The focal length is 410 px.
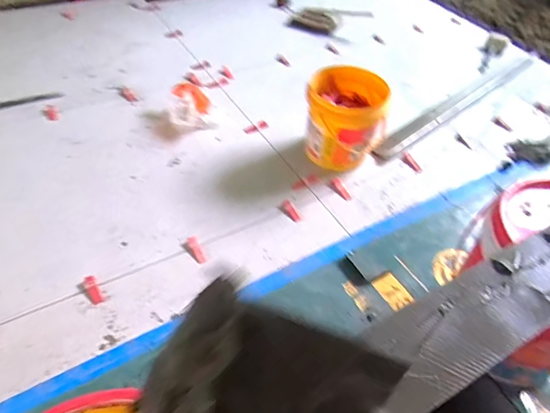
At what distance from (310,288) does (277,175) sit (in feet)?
1.213

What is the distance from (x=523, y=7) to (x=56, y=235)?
7.904 ft

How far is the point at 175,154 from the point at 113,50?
837 mm

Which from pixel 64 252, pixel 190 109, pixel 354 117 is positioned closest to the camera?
pixel 64 252

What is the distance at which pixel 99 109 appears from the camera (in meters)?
1.398

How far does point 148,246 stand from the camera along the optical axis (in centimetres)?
105.1

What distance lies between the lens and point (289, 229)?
110.3 cm

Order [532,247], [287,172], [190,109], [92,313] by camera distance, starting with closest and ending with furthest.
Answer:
1. [532,247]
2. [92,313]
3. [287,172]
4. [190,109]

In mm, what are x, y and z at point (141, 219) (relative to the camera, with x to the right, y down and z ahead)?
(-361, 34, 1112)

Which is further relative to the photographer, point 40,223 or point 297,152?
point 297,152

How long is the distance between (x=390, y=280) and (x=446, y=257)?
18.2 cm

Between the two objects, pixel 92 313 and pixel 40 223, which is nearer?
pixel 92 313

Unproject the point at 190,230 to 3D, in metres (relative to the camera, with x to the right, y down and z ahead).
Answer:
(-0.226, 0.063, 1.094)

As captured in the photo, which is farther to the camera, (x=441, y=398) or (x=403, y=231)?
(x=403, y=231)

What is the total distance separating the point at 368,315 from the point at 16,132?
1.205 m

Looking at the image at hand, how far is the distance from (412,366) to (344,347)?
1.006ft

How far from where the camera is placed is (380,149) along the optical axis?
1309 millimetres

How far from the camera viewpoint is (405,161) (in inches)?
53.78

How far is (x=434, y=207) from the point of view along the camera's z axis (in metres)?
1.244

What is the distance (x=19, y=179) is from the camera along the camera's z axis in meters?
1.189

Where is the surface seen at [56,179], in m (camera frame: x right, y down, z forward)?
(-0.641, -0.080, 1.206)

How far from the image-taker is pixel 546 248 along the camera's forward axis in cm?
67.4

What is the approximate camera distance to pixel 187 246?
1061 mm
